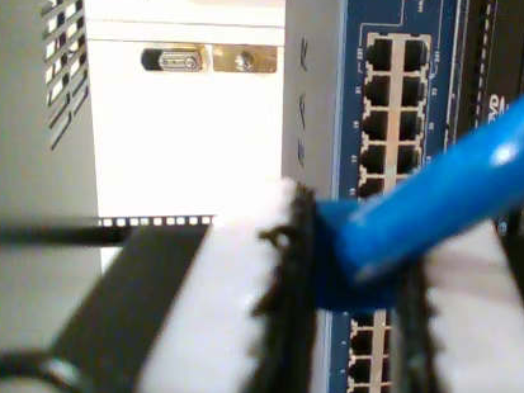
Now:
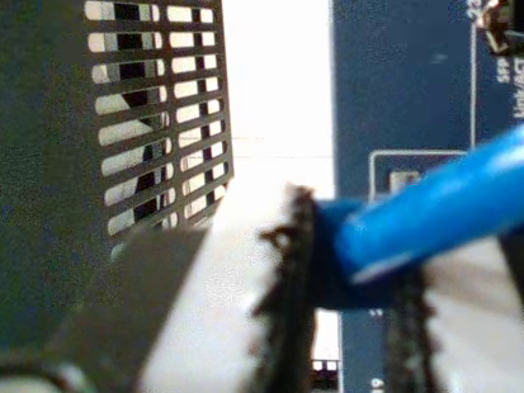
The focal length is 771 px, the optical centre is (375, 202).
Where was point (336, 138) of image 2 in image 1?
[347, 17]
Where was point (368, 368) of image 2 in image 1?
[352, 117]
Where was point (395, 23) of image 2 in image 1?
out of view
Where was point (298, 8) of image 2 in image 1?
out of view
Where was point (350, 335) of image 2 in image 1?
[346, 102]
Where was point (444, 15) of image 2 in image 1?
out of view
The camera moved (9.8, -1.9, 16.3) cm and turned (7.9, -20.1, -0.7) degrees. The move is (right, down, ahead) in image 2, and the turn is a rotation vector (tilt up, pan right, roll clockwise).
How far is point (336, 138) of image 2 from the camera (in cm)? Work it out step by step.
Same point in image 1: (347, 17)
Lens distortion: small
Corrected for the turn = (347, 17) rotated by (-7.9, 20.1, 0.7) degrees = (625, 122)
Parallax in x = 625 - 336 = 289 px
Pixels from centre = 625 - 375 = 250 px
Depth = (focal length * move right - pixels from centre * move ahead) / parallax = (771 * 9.8 - 250 * 16.3) / 289 = (7555.8 - 4075) / 289 = 3480.8 / 289 = 12.0 cm
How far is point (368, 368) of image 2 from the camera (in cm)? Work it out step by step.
Same point in image 1: (352, 117)
Lens distortion: small
Corrected for the turn = (352, 117) rotated by (-7.9, 20.1, 0.7) degrees = (632, 225)
Parallax in x = 632 - 368 = 264 px
Pixels from centre = 632 - 375 = 257 px
Depth = (focal length * move right - pixels from centre * move ahead) / parallax = (771 * 9.8 - 257 * 16.3) / 264 = (7555.8 - 4189.1) / 264 = 3366.7 / 264 = 12.8 cm
